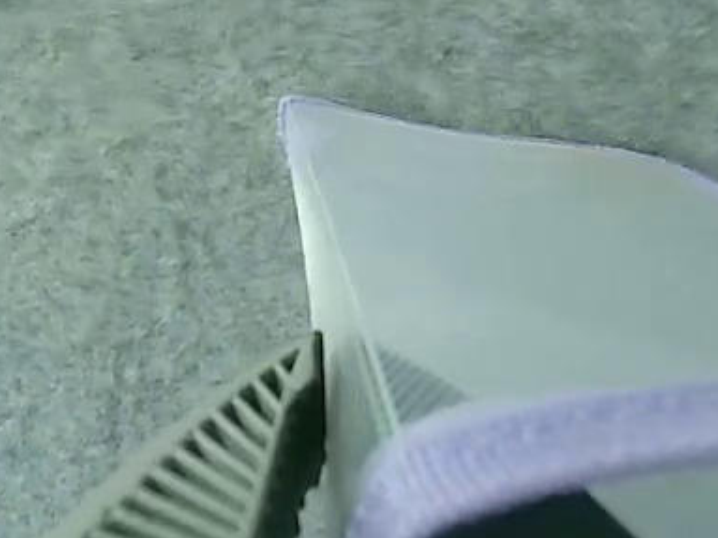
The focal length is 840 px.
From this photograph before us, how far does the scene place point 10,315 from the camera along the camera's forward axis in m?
0.298

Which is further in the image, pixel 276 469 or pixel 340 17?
pixel 340 17

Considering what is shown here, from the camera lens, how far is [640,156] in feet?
0.985

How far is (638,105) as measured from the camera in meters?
0.306

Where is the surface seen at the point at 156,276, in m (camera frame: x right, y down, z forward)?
(-0.070, 0.002, 0.298)

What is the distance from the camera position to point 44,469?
281mm

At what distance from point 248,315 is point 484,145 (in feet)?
0.338

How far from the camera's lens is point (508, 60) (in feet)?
1.034

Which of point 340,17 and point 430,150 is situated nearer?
point 430,150

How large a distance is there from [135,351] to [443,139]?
0.425ft

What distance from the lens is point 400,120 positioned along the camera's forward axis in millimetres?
310

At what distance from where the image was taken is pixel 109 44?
0.329 m

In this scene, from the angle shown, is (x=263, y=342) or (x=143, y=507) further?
(x=263, y=342)

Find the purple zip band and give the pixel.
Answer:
(640, 422)

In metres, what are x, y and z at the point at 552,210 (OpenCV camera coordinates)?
(0.062, -0.019, 0.268)

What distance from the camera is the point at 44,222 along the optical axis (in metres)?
0.307

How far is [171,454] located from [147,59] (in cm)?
25.0
